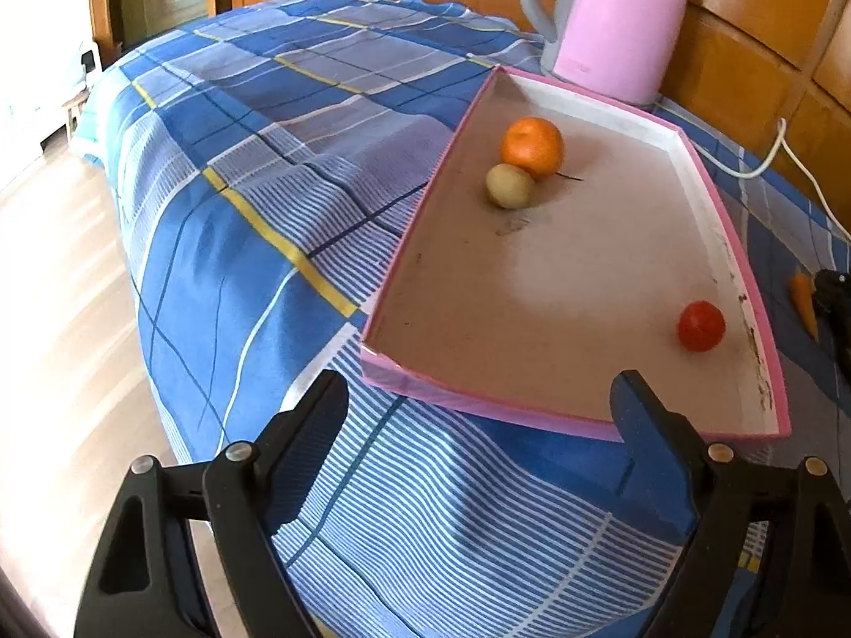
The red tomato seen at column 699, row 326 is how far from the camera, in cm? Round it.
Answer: 16 cm
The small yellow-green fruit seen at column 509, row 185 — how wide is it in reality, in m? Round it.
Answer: 0.03 m
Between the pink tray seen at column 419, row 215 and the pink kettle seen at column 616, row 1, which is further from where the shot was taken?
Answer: the pink kettle
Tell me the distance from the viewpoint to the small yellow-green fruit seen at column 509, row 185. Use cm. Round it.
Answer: 20 cm
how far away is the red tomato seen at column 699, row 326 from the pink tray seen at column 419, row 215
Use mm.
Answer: 143 mm
